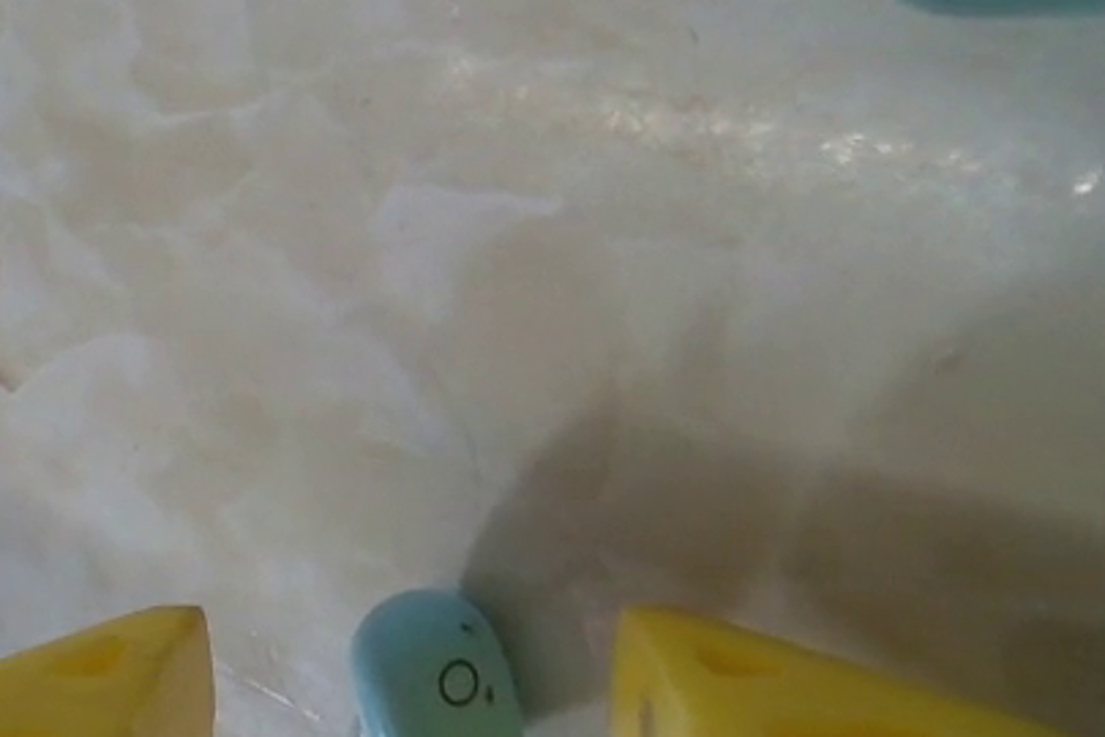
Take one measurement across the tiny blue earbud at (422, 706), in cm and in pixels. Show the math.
True size ~ 1.5 cm
Endpoints: (361, 722), (515, 684)
Size in the image = sqrt((515 - 361)**2 + (722 - 684)**2) = 159 px
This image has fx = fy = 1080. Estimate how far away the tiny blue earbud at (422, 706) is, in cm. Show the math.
Depth = focal length * true size / size in the image = 1080 * 1.5 / 159 = 10.2 cm
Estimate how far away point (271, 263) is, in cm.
12.2
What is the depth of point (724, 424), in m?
0.092
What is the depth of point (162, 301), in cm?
13.3
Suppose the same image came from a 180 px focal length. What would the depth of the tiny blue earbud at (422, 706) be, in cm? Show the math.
Depth = focal length * true size / size in the image = 180 * 1.5 / 159 = 1.7 cm
